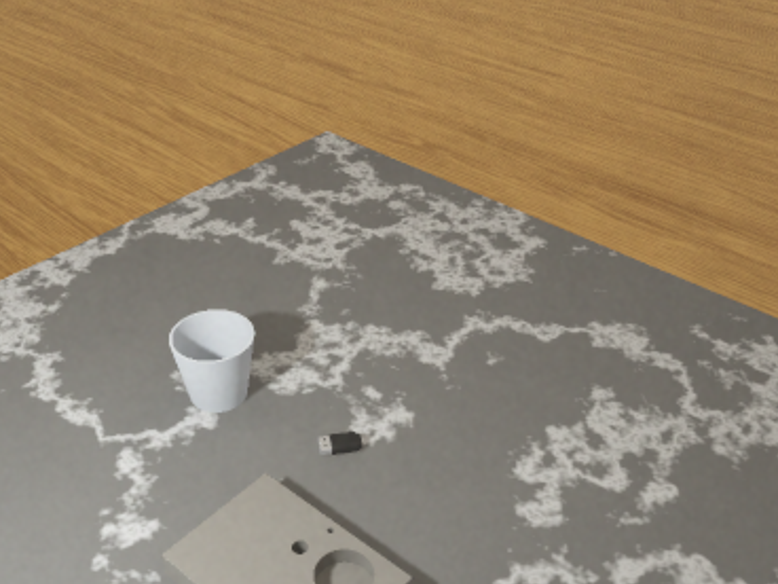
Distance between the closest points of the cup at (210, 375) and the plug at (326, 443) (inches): 4
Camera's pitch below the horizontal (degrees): 36
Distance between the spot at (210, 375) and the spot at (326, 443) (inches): 5
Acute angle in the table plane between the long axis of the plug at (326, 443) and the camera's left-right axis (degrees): 12
